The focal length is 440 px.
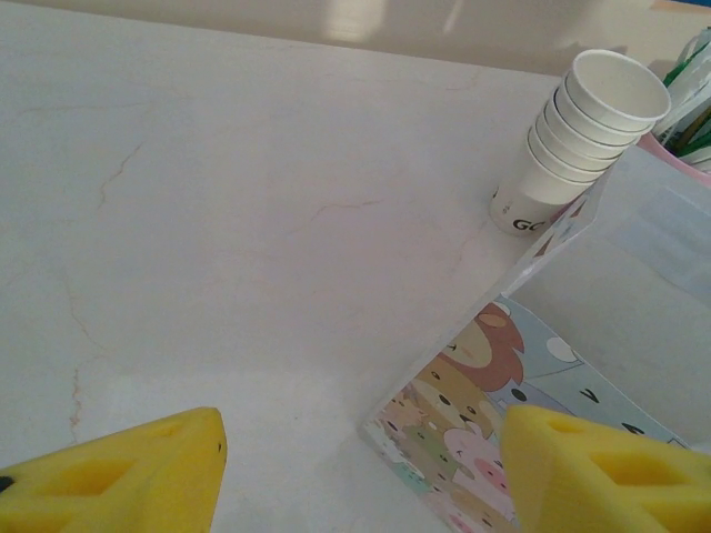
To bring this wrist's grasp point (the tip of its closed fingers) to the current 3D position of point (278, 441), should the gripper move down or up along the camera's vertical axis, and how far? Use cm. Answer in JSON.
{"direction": "down", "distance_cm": 10.6}

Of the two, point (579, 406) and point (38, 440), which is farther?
point (38, 440)

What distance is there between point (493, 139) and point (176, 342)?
46.7 cm

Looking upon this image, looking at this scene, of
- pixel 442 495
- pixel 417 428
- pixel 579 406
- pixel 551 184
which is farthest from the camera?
pixel 551 184

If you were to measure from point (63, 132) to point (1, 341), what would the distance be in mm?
231

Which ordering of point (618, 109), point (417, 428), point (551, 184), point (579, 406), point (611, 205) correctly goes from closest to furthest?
point (579, 406) → point (611, 205) → point (417, 428) → point (618, 109) → point (551, 184)

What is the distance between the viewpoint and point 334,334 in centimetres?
40.4

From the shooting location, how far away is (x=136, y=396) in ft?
1.132

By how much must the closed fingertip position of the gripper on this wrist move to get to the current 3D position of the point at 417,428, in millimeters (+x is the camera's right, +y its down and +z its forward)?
(34, 61, 164)

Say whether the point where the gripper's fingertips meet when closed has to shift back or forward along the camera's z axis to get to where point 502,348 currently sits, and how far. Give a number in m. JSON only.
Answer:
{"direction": "forward", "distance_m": 0.060}

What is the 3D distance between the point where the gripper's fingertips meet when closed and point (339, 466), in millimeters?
285

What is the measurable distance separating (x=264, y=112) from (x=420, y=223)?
0.233m

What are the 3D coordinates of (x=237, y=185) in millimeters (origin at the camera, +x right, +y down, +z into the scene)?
(-127, -85, 467)

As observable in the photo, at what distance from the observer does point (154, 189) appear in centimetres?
44.4

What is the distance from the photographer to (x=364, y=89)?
0.587 m

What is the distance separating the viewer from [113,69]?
20.34 inches

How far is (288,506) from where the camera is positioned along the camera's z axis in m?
0.328

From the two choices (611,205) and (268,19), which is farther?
(268,19)

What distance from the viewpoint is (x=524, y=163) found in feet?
1.422

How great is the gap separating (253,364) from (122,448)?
0.312 m

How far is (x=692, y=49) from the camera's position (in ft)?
1.265

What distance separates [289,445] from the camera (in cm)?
34.9

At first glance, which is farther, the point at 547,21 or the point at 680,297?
the point at 547,21

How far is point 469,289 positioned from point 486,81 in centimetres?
36.7

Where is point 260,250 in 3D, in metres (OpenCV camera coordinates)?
(-0.095, -0.015, 0.433)

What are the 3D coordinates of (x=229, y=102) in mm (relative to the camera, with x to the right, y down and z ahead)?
(-153, -197, 525)

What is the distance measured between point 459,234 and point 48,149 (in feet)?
1.454
